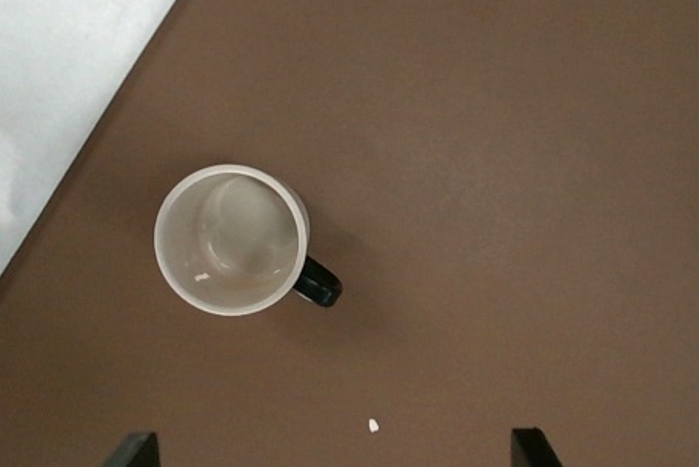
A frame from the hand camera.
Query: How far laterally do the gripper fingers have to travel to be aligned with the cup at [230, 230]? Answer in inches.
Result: Left: 3.8 inches
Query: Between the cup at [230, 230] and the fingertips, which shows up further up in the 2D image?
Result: The cup at [230, 230]
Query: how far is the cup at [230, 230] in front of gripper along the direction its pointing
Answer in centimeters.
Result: 29.4 centimeters
